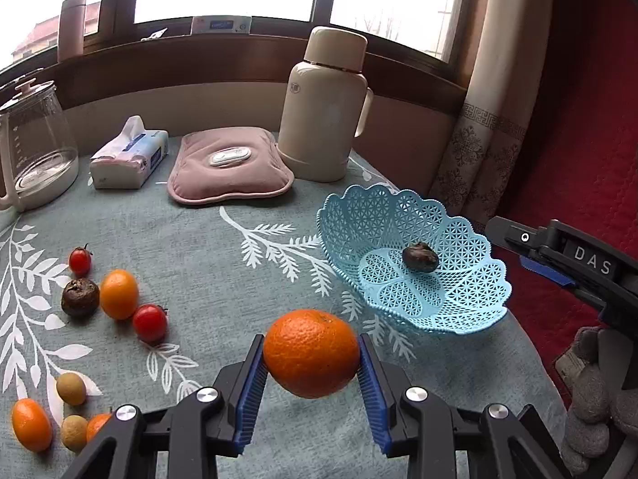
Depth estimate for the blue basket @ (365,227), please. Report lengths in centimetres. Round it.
Its depth is about 33 cm.
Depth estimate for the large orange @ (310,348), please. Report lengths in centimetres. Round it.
Its depth is about 10 cm.
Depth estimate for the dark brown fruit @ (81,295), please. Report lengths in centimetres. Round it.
Its depth is about 19 cm.
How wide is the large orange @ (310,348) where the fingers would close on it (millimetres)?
About 37 mm.
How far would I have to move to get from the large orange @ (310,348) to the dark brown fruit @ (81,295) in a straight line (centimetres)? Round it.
About 22 cm, straight-line.
